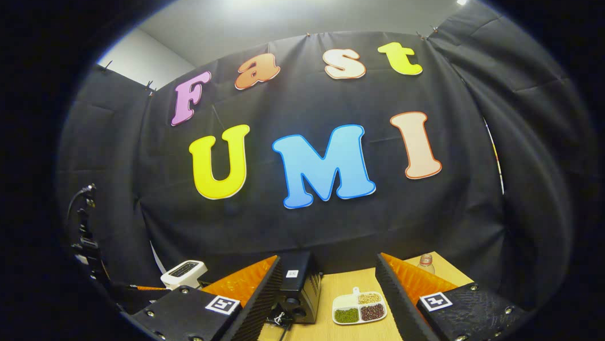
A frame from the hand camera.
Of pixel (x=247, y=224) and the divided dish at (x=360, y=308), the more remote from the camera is pixel (x=247, y=224).
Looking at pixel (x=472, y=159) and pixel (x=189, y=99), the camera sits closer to pixel (x=472, y=159).
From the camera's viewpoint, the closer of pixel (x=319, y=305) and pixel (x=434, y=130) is pixel (x=319, y=305).
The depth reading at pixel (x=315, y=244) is 66.4 cm.
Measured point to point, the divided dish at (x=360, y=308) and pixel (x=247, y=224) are 56.8 cm apart.
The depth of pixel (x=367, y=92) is 66.6 cm.
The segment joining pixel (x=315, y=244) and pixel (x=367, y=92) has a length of 73.6 cm.
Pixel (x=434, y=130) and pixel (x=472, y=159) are 23.3 cm apart.
